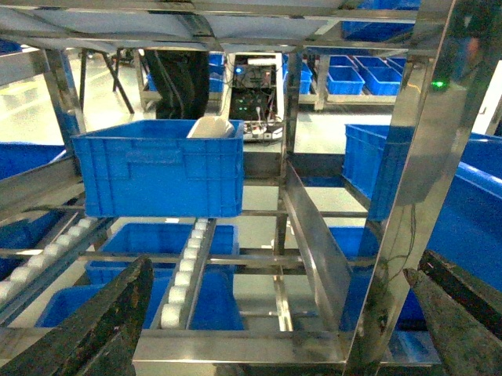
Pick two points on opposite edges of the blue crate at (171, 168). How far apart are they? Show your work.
Physical size ~ 30.6 cm
Edge pixels: (81, 168), (242, 168)
Size in pixels = 242 - 81 = 161 px
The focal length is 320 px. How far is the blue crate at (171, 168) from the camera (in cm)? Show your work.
Distance = focal length * physical size / size in pixels = 320 * 30.6 / 161 = 60.8 cm
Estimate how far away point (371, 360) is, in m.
0.324
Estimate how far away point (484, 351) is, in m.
0.076
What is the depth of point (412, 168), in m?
0.219
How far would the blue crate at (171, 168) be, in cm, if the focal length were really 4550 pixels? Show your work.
Distance = focal length * physical size / size in pixels = 4550 * 30.6 / 161 = 864.8 cm
